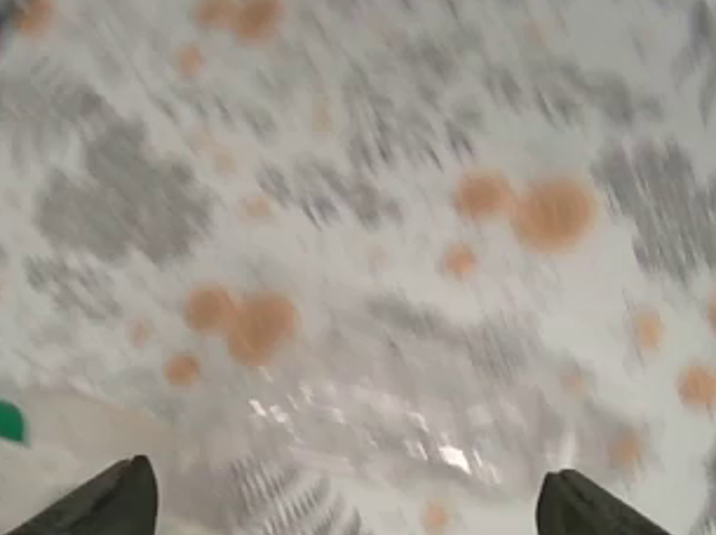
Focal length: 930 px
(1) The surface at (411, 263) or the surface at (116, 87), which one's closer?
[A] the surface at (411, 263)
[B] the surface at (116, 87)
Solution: [A]
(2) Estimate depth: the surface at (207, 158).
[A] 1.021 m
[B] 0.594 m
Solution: [B]
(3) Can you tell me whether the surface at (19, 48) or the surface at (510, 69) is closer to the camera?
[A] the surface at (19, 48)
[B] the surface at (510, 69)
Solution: [B]
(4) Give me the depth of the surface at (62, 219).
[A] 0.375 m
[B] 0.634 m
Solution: [B]
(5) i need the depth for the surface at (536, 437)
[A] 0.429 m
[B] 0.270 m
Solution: [A]
